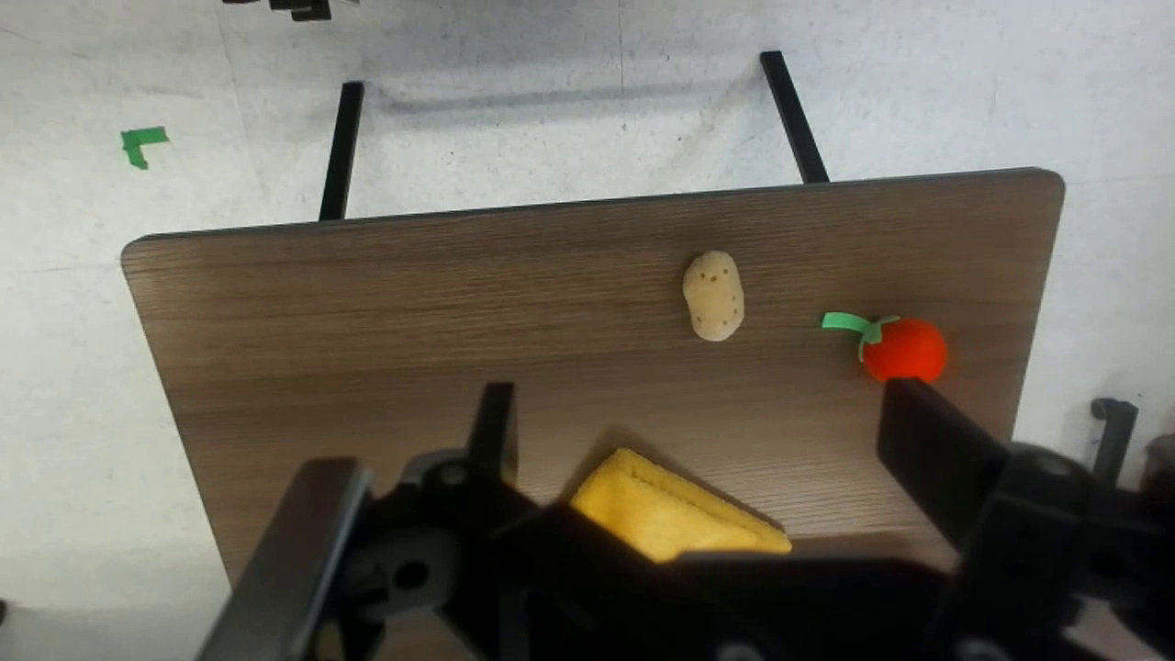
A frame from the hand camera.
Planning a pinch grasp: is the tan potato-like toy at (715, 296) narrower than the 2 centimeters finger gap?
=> no
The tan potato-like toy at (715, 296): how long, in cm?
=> 5.9 centimeters
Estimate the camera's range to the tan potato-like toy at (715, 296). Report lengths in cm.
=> 43.2 centimeters
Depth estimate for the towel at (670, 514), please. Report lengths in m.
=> 0.516 meters
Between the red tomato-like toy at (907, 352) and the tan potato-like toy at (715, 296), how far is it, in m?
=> 0.137 meters
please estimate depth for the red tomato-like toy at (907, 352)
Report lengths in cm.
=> 44.9 centimeters
